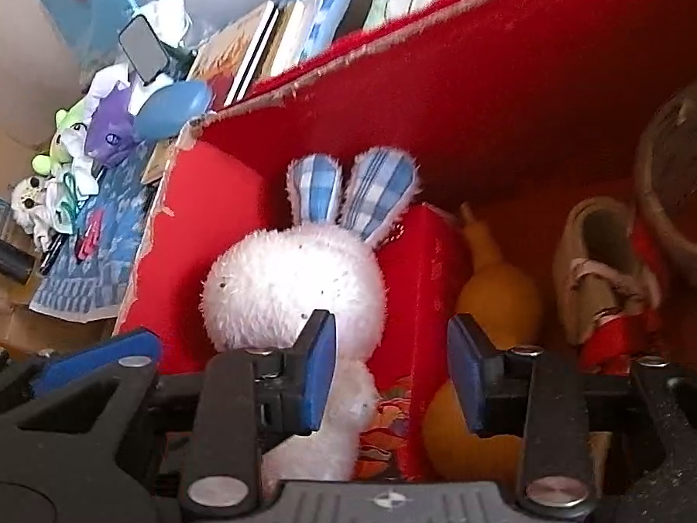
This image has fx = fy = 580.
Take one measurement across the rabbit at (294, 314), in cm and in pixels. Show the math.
Physical span ≈ 7.5 cm
Opposite edges: (202, 297), (382, 331)
Apparent span = √((382 − 202)² + (331 − 297)²) = 183 px
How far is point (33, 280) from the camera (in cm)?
84.2
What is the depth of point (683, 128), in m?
0.204
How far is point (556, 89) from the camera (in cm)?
22.0
